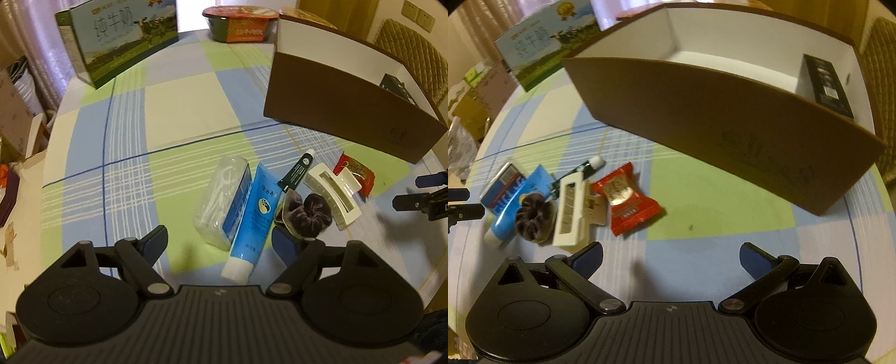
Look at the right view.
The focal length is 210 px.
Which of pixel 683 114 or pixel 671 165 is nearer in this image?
pixel 683 114

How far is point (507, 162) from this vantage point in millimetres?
212

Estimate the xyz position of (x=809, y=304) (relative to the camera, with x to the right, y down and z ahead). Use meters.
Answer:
(0.044, 0.036, 0.048)

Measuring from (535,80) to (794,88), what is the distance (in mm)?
609

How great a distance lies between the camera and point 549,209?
0.200m

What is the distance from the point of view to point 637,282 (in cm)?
17.6

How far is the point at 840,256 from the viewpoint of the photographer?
0.148 metres

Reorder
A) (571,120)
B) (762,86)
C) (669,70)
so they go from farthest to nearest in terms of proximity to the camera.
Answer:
1. (571,120)
2. (669,70)
3. (762,86)

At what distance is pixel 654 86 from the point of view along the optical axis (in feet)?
0.535

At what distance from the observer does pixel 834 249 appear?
0.499 feet

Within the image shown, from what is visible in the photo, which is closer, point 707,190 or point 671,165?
point 707,190

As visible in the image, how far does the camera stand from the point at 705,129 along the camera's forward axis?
177 mm

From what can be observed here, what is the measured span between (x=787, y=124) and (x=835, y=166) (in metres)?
0.049

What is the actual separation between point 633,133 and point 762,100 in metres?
0.188

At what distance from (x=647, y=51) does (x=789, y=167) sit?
31.8 centimetres

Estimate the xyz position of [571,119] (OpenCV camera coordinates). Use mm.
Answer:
(-171, -124, 314)

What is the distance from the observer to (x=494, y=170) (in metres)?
0.303

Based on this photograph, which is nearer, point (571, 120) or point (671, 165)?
point (671, 165)

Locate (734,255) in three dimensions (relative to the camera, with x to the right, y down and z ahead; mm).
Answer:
(56, 57, 173)

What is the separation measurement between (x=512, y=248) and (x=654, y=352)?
0.278 metres

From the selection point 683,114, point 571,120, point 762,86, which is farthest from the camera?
point 571,120

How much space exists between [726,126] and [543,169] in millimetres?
237

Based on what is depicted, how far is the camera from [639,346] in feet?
0.130
